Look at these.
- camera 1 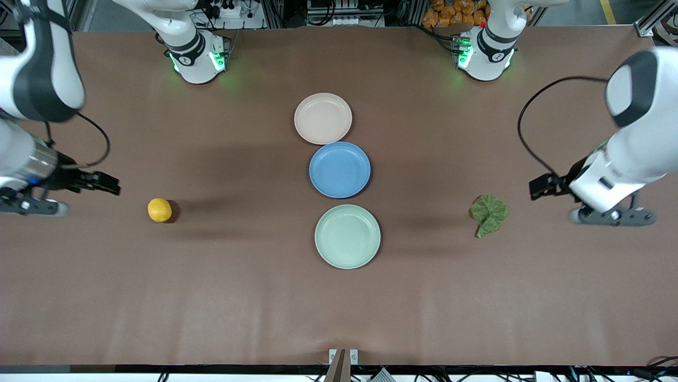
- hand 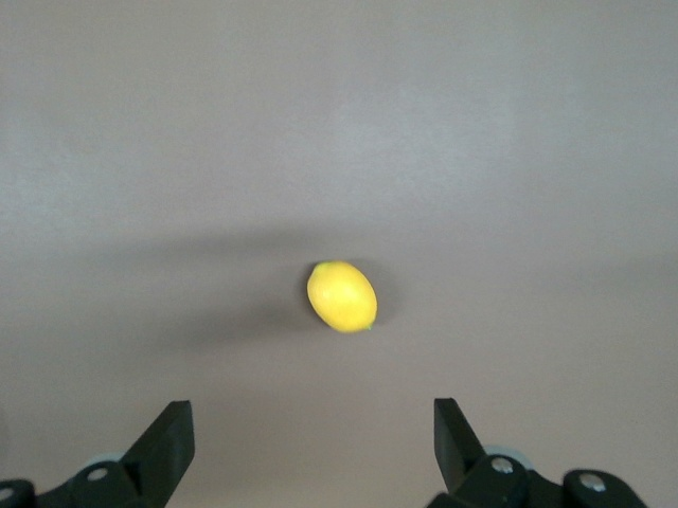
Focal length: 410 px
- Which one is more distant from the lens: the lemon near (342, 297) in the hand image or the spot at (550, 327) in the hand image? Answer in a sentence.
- That would be the spot at (550, 327) in the hand image.
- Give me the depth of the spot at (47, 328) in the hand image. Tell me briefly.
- Estimated at 17.9 in.
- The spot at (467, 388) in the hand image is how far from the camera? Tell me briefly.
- Roughly 18.9 in.
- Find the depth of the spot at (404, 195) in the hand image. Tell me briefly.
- 17.2 in from the camera.
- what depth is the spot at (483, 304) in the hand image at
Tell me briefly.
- Depth: 18.2 in.
